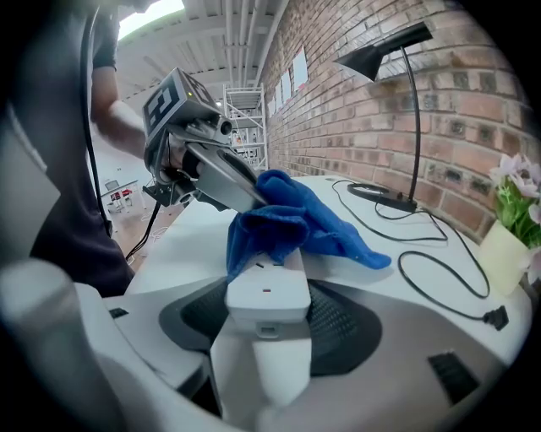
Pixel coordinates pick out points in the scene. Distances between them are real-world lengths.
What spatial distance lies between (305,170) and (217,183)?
0.90 m

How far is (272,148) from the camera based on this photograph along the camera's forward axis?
5.560ft

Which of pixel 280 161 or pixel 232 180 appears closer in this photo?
pixel 232 180

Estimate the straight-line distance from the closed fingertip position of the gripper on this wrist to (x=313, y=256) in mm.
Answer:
69

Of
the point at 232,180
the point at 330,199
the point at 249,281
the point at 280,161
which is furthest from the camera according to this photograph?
the point at 280,161

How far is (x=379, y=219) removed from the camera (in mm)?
198

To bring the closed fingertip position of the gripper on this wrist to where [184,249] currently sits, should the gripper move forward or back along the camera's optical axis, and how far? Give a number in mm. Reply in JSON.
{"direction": "forward", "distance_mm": 50}

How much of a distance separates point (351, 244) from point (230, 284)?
103 mm

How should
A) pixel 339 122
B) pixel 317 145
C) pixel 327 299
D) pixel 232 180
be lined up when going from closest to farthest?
1. pixel 327 299
2. pixel 232 180
3. pixel 339 122
4. pixel 317 145

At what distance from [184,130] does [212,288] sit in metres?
0.14

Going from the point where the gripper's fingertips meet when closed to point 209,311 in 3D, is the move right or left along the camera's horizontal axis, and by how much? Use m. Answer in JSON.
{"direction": "left", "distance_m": 0.030}

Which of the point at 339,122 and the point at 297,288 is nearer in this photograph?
the point at 297,288

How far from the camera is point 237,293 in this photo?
7.5 centimetres

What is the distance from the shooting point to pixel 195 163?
108mm

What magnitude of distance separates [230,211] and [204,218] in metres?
0.06

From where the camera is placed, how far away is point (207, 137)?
0.12m

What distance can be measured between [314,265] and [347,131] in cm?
59.0

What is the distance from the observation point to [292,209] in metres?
0.10

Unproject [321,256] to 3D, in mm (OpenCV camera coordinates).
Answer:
(62, 52, 141)

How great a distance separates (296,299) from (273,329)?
34 millimetres

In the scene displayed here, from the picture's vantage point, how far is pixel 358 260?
0.322ft

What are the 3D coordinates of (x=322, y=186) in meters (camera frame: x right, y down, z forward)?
(0.174, -0.089, 0.397)

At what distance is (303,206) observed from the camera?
0.11 m

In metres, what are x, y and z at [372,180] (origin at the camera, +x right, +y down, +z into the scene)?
(0.377, -0.120, 0.385)

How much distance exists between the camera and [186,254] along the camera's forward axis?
14.8cm

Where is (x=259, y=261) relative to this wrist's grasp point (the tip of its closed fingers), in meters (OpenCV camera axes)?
(-0.003, -0.008, 0.007)

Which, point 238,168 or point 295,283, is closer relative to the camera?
point 295,283
